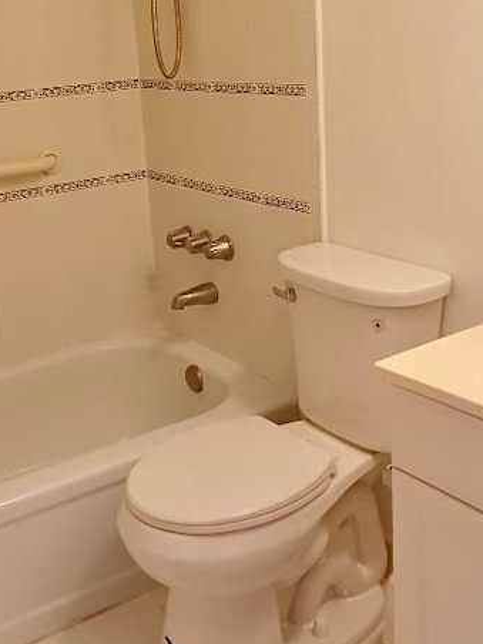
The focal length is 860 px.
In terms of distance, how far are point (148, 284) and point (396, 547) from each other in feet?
5.20

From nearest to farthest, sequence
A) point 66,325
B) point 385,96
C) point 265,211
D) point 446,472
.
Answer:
point 446,472, point 385,96, point 265,211, point 66,325

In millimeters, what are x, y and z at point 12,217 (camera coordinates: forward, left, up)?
(2421, 655, 299)

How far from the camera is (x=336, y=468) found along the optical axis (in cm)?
178

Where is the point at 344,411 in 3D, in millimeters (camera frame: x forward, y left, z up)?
(1835, -216, -186)

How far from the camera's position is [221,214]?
2.32 metres

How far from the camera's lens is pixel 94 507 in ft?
6.44

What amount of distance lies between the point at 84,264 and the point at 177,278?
28 cm

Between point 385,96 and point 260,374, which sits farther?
point 260,374

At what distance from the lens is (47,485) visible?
1.88 meters

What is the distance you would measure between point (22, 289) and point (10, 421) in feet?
1.24

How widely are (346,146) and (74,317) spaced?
3.63 ft

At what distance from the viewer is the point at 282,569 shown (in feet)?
5.47

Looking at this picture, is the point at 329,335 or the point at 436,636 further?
the point at 329,335

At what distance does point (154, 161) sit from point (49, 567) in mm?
1227

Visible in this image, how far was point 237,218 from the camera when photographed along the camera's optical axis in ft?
7.42

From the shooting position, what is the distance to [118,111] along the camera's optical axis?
2.54m

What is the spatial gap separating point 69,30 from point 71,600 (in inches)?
59.8

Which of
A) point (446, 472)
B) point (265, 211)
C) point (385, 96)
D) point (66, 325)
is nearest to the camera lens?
point (446, 472)

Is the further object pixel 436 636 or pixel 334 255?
pixel 334 255

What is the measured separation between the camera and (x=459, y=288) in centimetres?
170

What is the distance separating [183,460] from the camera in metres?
1.75

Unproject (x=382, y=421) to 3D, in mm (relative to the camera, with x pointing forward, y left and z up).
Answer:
(1768, -285, -199)
